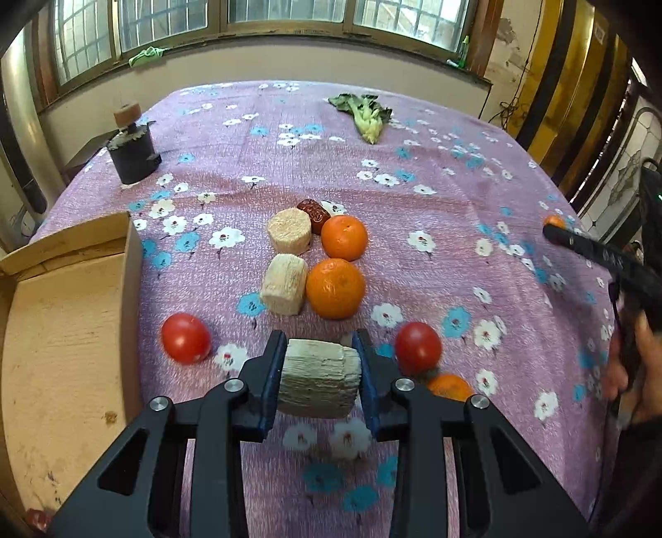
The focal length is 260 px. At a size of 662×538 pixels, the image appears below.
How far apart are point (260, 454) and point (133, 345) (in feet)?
0.320

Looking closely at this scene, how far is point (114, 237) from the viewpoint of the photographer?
15.5 centimetres

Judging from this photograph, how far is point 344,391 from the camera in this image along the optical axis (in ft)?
0.295

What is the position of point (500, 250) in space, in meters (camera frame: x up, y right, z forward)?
(0.020, 0.178, 0.203)

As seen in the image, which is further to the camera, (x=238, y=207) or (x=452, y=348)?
(x=238, y=207)

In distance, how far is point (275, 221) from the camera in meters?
0.179

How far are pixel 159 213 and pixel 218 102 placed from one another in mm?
322

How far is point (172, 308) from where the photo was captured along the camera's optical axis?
15.4 centimetres

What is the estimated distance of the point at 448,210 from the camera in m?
0.234

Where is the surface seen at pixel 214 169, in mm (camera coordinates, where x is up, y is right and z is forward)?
(109, -112, 243)

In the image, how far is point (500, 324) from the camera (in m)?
0.164

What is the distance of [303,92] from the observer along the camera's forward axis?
0.422m

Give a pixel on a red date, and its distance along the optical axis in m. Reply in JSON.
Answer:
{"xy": [315, 210], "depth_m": 0.190}

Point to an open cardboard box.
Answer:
(62, 315)

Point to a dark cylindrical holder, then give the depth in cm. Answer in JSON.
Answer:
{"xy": [133, 155], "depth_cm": 20.8}

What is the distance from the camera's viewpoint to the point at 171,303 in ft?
0.510

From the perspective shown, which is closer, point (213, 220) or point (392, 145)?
point (213, 220)

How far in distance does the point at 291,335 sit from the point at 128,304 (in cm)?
10.6

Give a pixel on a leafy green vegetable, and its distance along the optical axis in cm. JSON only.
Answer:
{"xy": [364, 114], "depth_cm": 31.9}

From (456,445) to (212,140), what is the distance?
14.49 inches

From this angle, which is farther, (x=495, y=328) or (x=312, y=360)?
(x=495, y=328)
